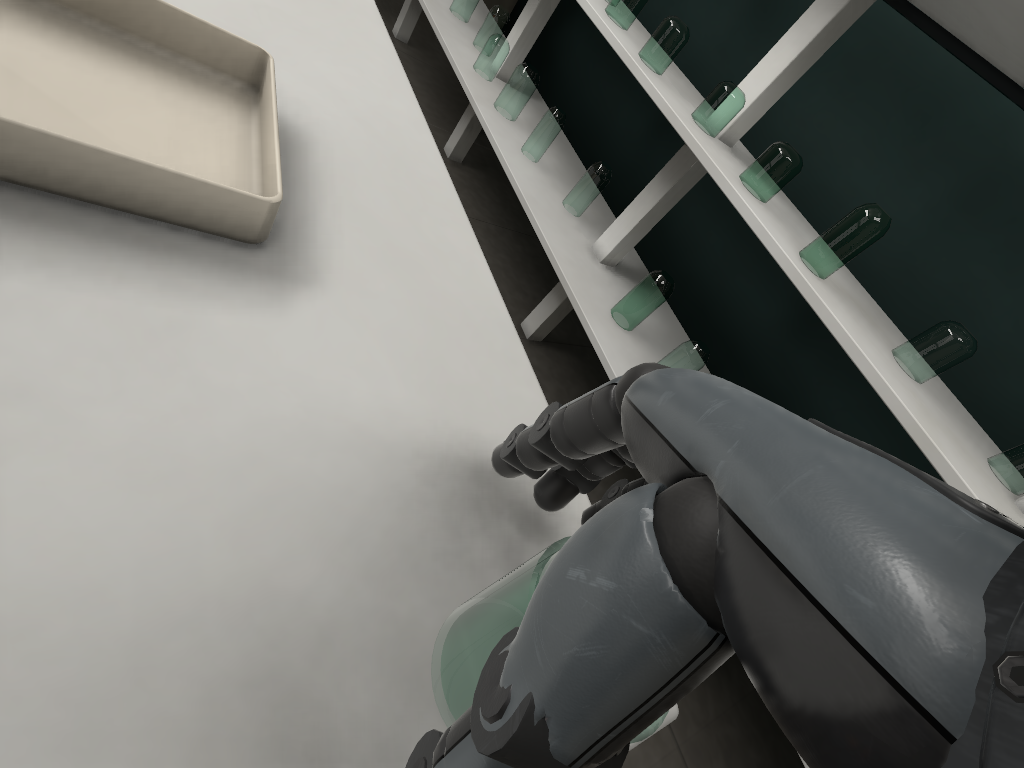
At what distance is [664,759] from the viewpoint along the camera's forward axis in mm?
1169

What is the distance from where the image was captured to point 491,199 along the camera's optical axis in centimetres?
224.1

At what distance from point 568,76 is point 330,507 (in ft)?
12.043

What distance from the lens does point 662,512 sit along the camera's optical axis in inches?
3.35

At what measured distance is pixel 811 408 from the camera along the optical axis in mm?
2125

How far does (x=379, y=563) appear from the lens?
0.188 meters

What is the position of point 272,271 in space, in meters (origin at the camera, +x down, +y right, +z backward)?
(-0.051, -0.108, -0.236)

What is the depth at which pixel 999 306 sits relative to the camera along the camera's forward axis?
170.7 cm

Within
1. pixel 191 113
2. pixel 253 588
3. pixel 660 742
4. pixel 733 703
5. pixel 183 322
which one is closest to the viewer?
pixel 253 588

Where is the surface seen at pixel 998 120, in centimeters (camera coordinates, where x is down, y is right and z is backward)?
(-87.3, 161.2, -172.6)

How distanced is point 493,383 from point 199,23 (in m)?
0.238

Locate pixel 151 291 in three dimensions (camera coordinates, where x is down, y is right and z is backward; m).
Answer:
(-0.035, -0.136, -0.197)

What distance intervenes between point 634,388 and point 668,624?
5.9cm

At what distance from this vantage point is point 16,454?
0.478 feet

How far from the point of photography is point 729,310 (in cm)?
240.5

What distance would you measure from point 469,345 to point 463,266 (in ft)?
0.219

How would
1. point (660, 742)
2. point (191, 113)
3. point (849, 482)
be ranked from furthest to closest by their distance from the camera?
1. point (660, 742)
2. point (191, 113)
3. point (849, 482)

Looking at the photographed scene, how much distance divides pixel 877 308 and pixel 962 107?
120.5 centimetres

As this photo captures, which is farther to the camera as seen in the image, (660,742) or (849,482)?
(660,742)

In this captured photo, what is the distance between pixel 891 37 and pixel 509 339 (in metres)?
2.534

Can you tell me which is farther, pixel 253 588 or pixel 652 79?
pixel 652 79

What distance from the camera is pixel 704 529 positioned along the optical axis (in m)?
0.079

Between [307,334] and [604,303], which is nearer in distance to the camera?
[307,334]
